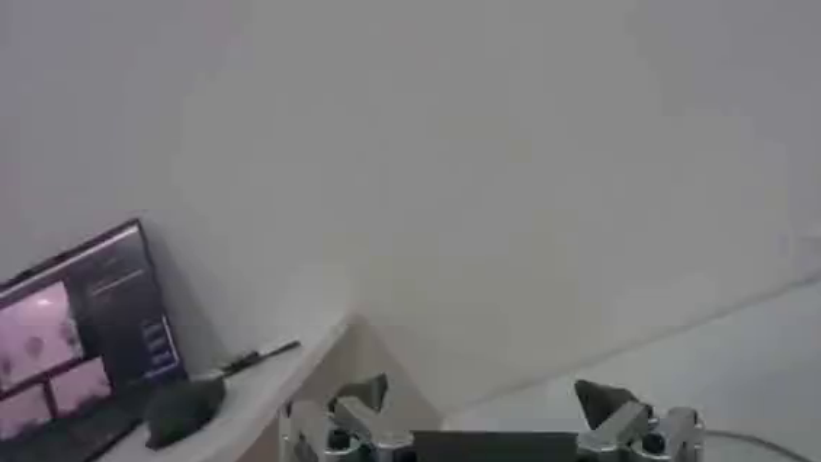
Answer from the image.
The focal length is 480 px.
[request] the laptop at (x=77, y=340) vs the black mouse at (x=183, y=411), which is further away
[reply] the laptop
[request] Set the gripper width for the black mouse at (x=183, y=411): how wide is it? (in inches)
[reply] 3.1in
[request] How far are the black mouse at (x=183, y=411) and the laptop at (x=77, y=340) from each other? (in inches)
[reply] 15.8in
